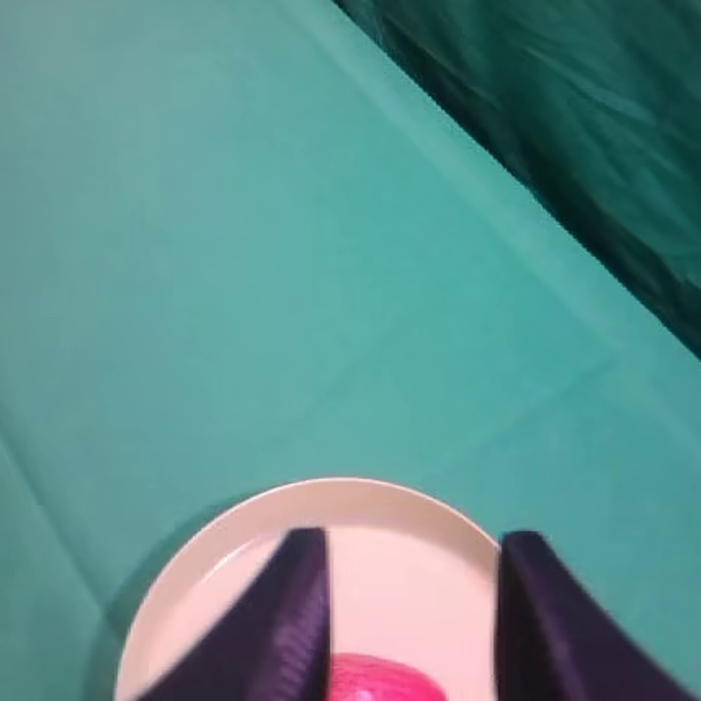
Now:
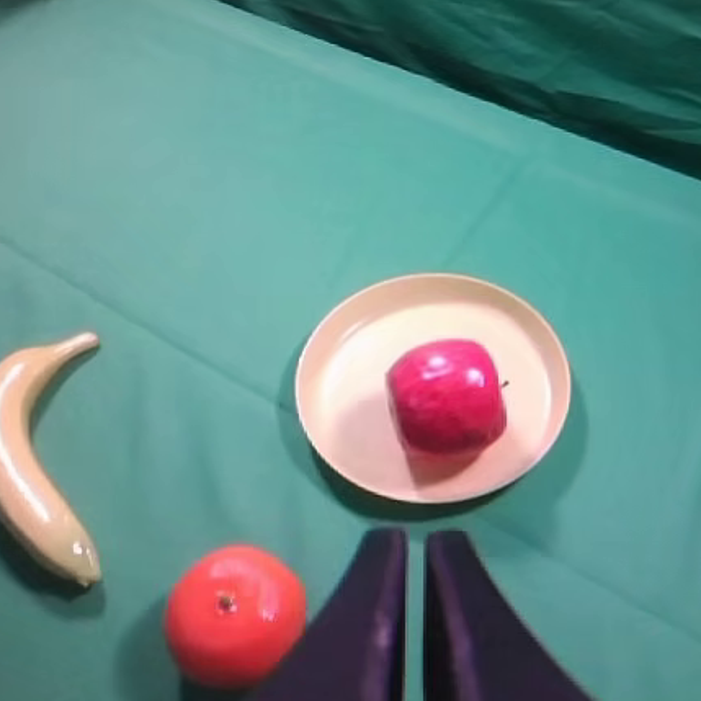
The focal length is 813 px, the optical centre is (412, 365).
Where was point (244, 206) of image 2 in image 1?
[212, 265]
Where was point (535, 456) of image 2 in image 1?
out of view
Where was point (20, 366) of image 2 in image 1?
out of view
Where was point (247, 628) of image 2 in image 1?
out of view
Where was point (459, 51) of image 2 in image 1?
[582, 174]
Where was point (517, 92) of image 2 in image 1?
[633, 256]
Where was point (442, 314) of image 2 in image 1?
[416, 558]
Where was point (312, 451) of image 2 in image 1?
out of view
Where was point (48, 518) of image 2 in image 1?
out of view
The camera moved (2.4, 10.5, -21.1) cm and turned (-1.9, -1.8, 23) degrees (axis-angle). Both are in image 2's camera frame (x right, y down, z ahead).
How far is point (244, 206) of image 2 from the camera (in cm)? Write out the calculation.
Same point in image 1: (212, 265)
Lens distortion: small
With the camera's turn undone = (212, 265) rotated by (1.9, 1.8, -23) degrees = (209, 320)
Parallax in y = 320 - 206 = 114 px
Pixels from centre = 320 - 365 = -45 px
Depth = (focal length · move down - pixels from centre · move ahead) / parallax = (813 · 10.5 - (-45) · (-21.1)) / 114 = (8536.5 - 949.5) / 114 = 7587 / 114 = 66.6 cm
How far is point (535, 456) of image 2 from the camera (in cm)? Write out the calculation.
Same point in image 1: out of view, so can't triangulate
Estimated depth ≈ 51.3 cm
